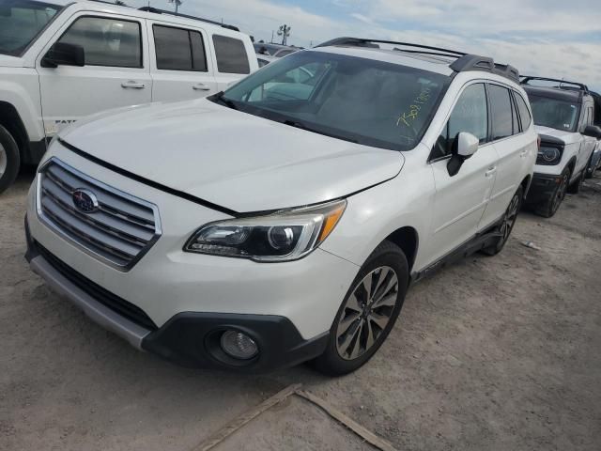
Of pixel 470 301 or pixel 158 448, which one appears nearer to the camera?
pixel 158 448

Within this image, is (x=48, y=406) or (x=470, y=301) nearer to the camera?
(x=48, y=406)

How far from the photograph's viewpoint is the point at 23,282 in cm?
338

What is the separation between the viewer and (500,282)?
4.86 meters

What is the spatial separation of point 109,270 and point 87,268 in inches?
6.1

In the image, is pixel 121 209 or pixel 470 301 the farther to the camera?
pixel 470 301

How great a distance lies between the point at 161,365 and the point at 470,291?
280 centimetres

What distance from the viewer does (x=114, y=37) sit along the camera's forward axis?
5.30 metres

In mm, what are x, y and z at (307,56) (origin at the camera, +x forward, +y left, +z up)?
(4090, -55, 1313)

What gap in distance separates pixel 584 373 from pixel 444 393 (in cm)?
117

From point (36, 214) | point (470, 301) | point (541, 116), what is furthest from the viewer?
point (541, 116)

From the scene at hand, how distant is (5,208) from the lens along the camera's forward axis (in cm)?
459

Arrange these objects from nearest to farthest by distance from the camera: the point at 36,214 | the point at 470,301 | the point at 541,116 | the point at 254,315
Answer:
the point at 254,315, the point at 36,214, the point at 470,301, the point at 541,116

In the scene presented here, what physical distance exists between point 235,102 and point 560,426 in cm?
285

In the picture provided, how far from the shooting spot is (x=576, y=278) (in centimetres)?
530

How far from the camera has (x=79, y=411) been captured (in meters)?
2.43

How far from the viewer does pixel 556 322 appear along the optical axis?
420cm

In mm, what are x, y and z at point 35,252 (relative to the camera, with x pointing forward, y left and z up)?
(2760, 1394, -141)

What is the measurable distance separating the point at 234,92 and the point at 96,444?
258cm

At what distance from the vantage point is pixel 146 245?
7.29 ft

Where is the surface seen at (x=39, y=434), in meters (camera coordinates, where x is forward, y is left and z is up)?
(2.27, 1.13, -0.90)

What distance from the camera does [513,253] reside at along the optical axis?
5766 mm

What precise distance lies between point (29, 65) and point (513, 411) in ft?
15.5
